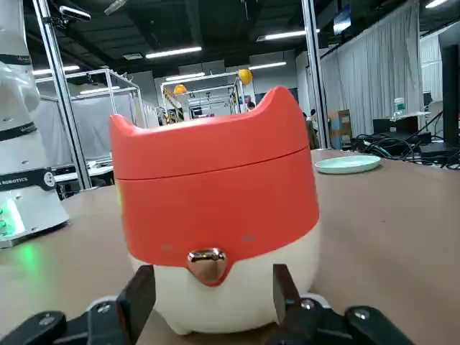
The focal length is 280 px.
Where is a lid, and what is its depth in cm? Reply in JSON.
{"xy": [210, 144], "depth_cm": 17.6}
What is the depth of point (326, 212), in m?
0.504
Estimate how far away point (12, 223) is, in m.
0.602
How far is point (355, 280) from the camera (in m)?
0.288
